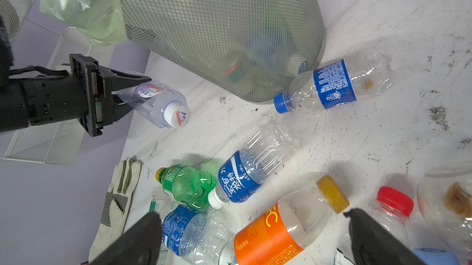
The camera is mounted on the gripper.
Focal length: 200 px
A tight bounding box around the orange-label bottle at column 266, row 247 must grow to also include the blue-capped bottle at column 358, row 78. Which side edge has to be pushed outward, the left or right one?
Right.
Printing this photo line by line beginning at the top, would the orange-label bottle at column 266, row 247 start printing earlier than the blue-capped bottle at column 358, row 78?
No.
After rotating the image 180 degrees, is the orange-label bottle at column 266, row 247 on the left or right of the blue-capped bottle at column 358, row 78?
Right.
